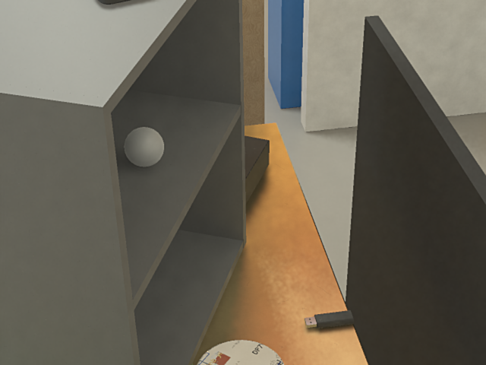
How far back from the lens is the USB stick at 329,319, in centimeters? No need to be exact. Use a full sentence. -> From where the picture was taken, the USB stick at 329,319 is about 103 centimeters away.
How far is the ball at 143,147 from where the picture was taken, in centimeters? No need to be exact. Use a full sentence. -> The camera depth at the ball at 143,147 is 90 centimeters.
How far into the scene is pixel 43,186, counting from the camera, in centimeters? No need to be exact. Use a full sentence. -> The distance from the camera to pixel 43,186 is 70 centimeters.
